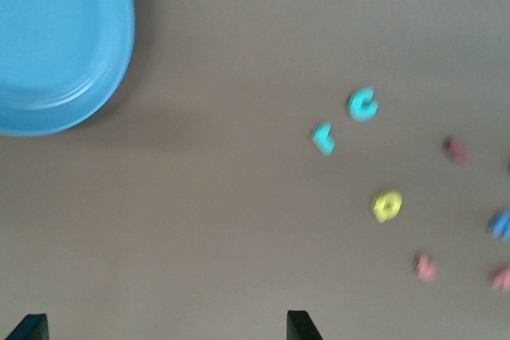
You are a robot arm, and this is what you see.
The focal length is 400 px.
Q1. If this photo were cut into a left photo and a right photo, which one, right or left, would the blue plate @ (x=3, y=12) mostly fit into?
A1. Left.

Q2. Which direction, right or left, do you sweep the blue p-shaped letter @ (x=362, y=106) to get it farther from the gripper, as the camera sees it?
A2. Right.

